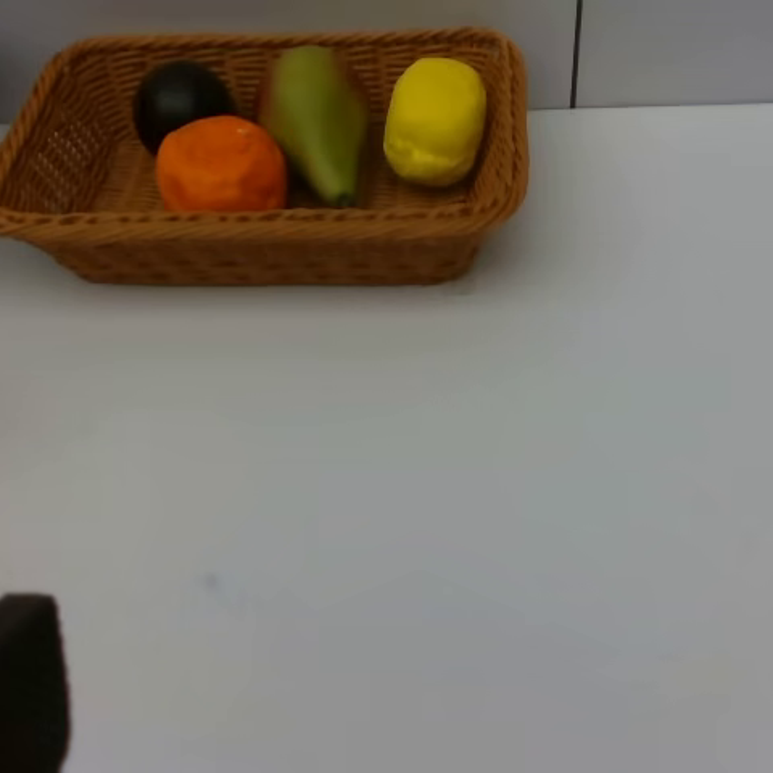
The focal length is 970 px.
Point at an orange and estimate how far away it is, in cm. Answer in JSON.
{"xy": [219, 165], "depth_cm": 53.7}
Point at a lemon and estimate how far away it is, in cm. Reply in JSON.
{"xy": [438, 105], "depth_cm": 55.8}
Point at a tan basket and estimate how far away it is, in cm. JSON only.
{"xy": [70, 189], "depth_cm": 59.4}
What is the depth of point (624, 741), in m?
0.375
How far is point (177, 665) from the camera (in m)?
0.407
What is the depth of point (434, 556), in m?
0.435
